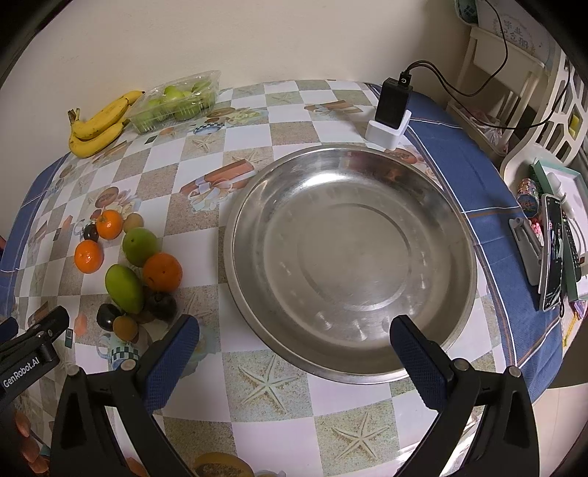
Question: What is the depth value of the metal dish at (352, 257)?
Answer: 0.208 m.

Question: distance camera the table at (294, 403)
Answer: 0.150 m.

Question: Find the depth of the fruit punnet at (176, 102).
Answer: 0.295 m.

